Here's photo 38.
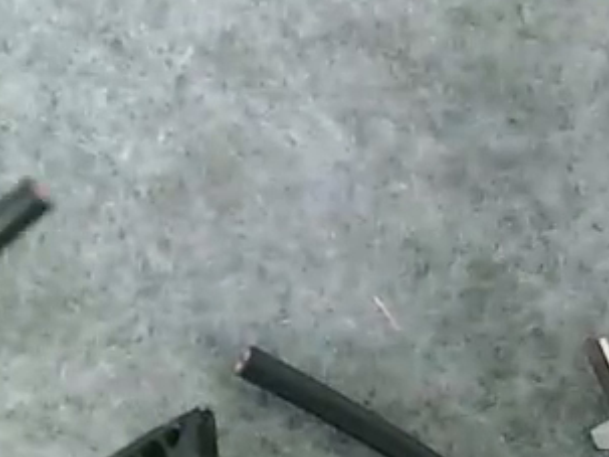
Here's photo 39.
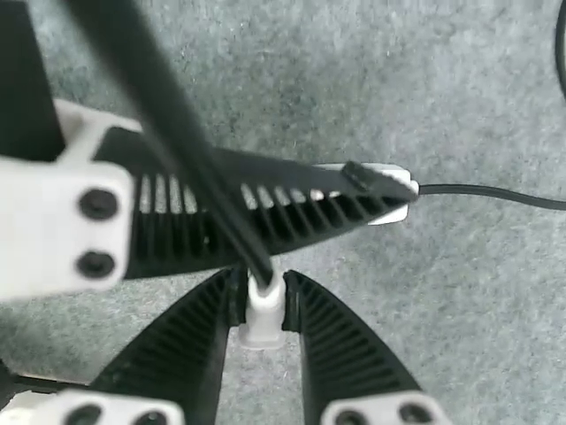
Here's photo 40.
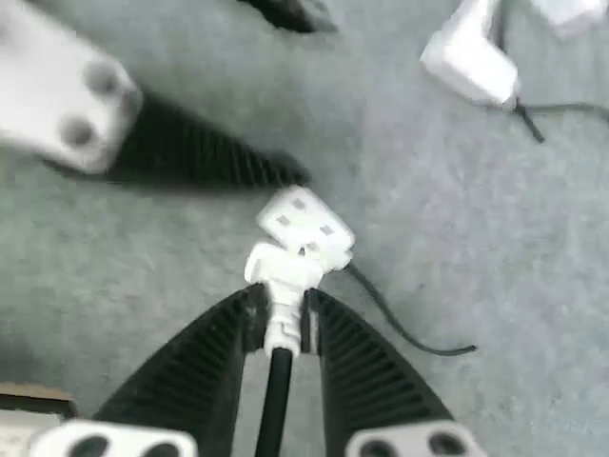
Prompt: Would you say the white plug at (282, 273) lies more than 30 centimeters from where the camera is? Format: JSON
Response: {"result": false}

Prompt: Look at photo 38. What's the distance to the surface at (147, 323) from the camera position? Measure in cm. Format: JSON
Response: {"result_cm": 15.2}

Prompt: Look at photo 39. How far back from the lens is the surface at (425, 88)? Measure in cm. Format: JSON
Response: {"result_cm": 20.8}

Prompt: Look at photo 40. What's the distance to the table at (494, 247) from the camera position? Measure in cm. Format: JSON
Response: {"result_cm": 29.0}

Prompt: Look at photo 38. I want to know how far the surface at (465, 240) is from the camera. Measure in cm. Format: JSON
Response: {"result_cm": 16.8}

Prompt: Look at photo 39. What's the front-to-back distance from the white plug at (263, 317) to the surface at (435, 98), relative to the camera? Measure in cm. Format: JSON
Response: {"result_cm": 9.7}

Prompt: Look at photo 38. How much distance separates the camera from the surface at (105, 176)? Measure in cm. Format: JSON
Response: {"result_cm": 15.7}

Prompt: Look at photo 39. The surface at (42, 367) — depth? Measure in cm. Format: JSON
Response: {"result_cm": 23.9}

